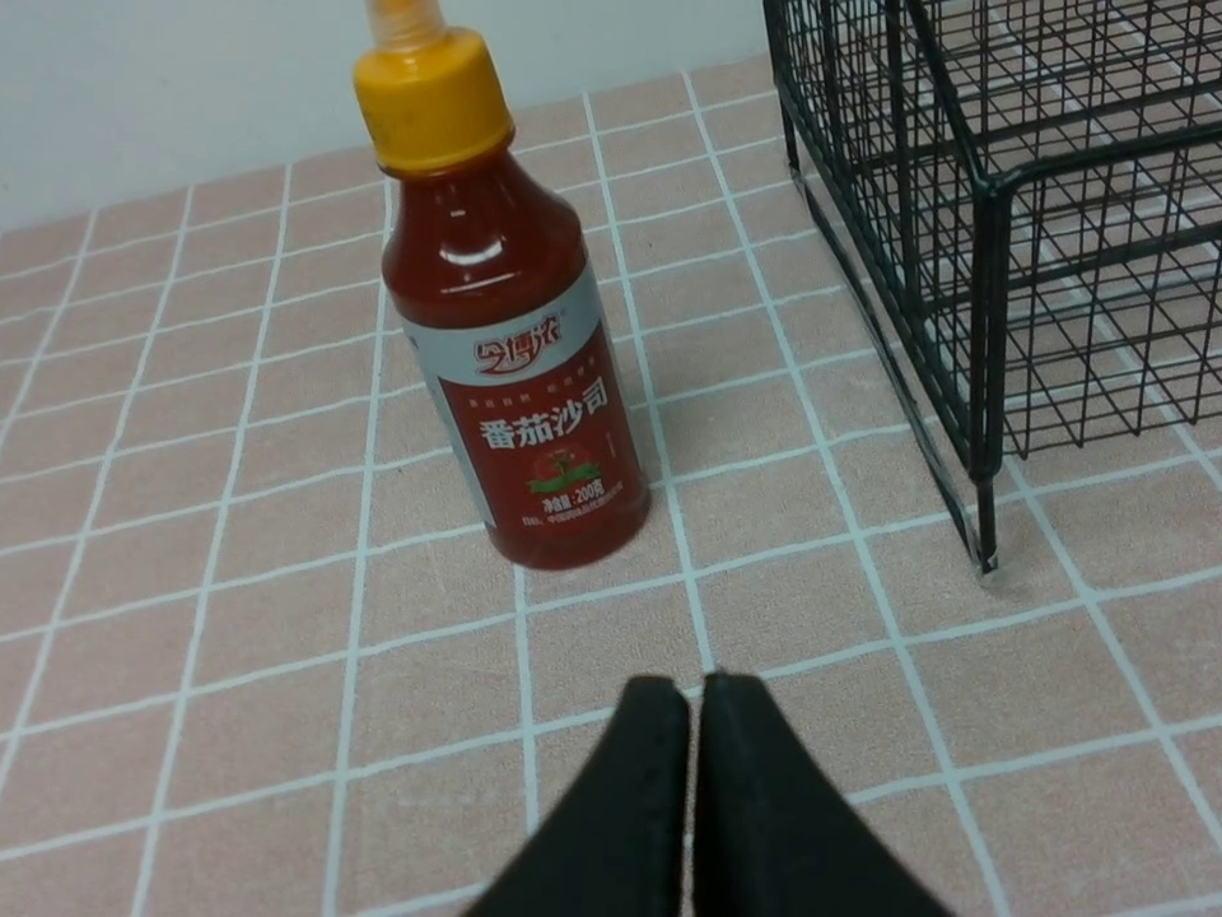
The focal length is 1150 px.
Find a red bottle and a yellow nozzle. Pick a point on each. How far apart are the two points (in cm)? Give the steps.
Red bottle: at (486, 269), depth ≈ 26.3 cm
Yellow nozzle: at (424, 80), depth ≈ 24.0 cm
Gap in the image plane ≈ 3.6 cm
Depth gap = 26.3 - 24.0 = 2.3 cm
Straight-line distance = sqrt(gap in the image plane^2 + depth gap^2) = sqrt(3.6^2 + 2.3^2) = 4.3 cm
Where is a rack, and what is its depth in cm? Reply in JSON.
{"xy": [1153, 301], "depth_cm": 34.5}
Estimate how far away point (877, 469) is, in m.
0.340
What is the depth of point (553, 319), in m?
0.276
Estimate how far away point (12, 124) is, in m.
0.534
